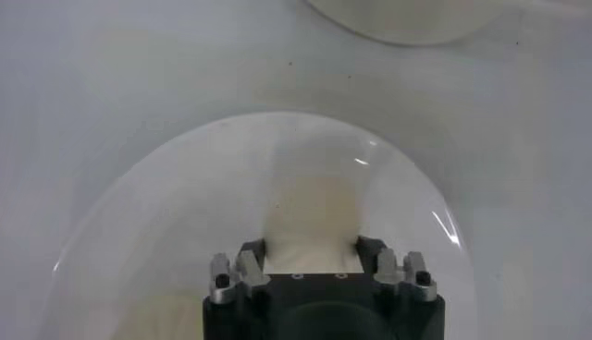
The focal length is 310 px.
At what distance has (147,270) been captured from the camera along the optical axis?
0.214 meters

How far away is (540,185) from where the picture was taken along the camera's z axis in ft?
0.965

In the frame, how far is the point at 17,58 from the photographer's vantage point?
20.7cm

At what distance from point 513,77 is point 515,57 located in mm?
20

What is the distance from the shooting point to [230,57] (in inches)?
9.33

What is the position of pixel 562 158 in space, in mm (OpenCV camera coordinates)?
(264, -17, 300)

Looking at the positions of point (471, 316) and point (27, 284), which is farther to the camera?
point (471, 316)

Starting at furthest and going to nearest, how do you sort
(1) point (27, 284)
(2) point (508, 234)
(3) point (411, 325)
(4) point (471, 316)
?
(2) point (508, 234) > (4) point (471, 316) > (1) point (27, 284) > (3) point (411, 325)

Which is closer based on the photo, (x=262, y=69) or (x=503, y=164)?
(x=262, y=69)

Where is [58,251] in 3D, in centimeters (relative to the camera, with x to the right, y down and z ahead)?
(-16.6, 5.3, 20.9)

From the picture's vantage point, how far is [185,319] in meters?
0.218

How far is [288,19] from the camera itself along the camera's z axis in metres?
0.247

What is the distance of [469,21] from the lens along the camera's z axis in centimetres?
27.7

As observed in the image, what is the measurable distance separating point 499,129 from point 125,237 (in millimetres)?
329

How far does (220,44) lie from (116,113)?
0.093m

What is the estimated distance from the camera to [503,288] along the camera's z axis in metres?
0.282

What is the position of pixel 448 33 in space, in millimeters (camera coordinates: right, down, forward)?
(135, -127, 271)

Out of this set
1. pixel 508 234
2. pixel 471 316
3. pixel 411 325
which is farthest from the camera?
pixel 508 234

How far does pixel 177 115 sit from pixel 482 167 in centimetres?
27.0

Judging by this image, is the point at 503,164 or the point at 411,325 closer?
the point at 411,325

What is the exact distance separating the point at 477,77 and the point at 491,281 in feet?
0.626

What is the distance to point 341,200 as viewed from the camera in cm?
23.7

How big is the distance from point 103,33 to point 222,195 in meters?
0.146
